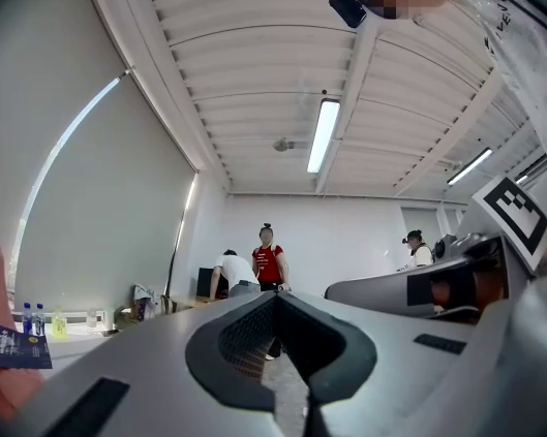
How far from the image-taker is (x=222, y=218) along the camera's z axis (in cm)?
296.7

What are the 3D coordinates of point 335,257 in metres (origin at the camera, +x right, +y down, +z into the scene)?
(1.125, 0.718, 2.668)

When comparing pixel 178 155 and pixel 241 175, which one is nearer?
pixel 178 155

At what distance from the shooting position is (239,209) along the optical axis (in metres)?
3.103

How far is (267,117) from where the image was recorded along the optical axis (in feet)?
5.868

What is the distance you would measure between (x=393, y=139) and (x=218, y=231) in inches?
129.69

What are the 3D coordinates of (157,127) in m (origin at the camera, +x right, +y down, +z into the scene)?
(-1.301, -1.017, 1.354)

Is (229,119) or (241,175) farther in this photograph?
(241,175)

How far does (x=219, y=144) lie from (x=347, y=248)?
2869mm

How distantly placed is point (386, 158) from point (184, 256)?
345.6cm

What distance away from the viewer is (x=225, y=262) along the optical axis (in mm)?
1462

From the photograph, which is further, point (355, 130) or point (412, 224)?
point (412, 224)

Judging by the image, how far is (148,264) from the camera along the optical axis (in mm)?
1366

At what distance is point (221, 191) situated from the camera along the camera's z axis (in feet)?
9.527

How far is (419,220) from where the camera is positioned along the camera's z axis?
9.693 feet

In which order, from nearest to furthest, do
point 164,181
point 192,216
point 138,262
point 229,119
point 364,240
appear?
point 138,262, point 164,181, point 229,119, point 192,216, point 364,240

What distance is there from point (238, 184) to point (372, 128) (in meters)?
2.636

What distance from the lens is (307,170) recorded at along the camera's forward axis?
220.1 centimetres

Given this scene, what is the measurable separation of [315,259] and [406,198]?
2.743 m

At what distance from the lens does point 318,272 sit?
258.8 centimetres

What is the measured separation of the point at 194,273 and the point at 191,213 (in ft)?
2.735

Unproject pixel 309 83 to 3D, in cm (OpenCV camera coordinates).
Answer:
(38.8, -146.2, 133.0)

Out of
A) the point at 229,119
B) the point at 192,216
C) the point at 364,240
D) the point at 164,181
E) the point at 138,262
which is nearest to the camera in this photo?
the point at 138,262
